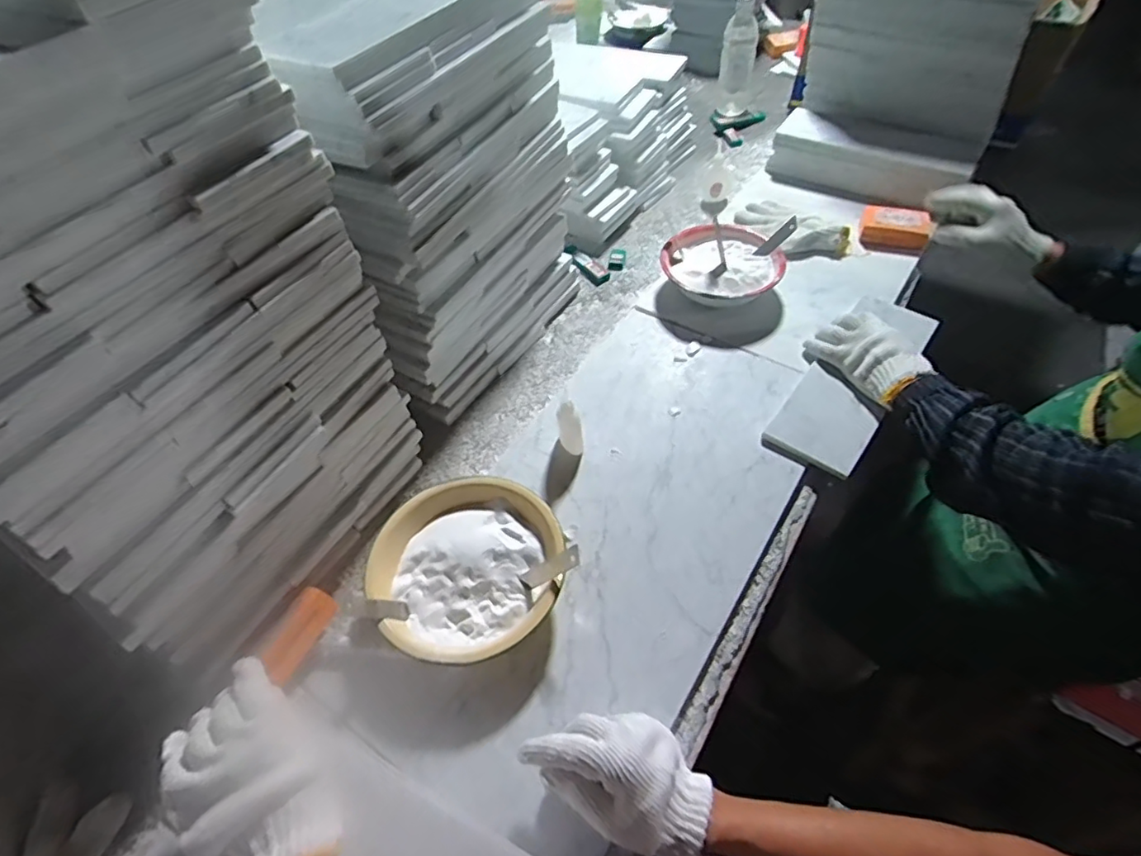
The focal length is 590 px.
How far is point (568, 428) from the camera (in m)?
0.65
